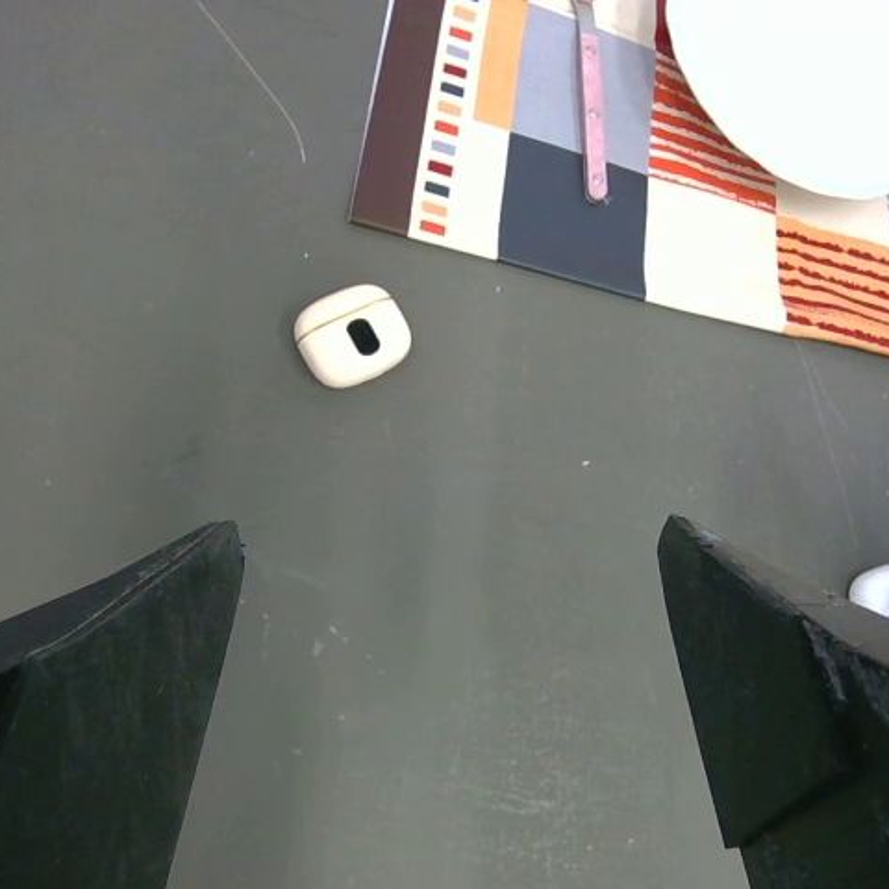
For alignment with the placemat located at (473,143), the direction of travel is right.
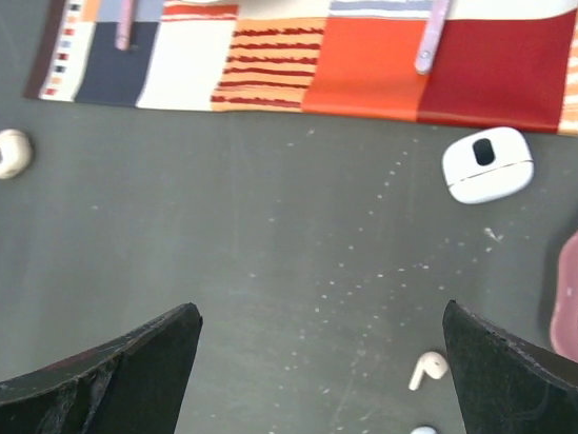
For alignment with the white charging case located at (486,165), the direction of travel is right.
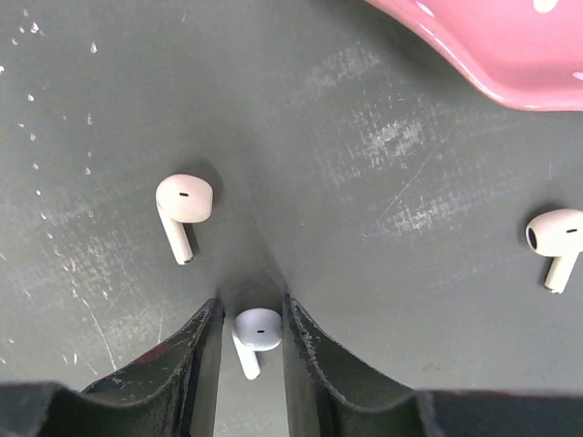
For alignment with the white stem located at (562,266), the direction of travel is right.
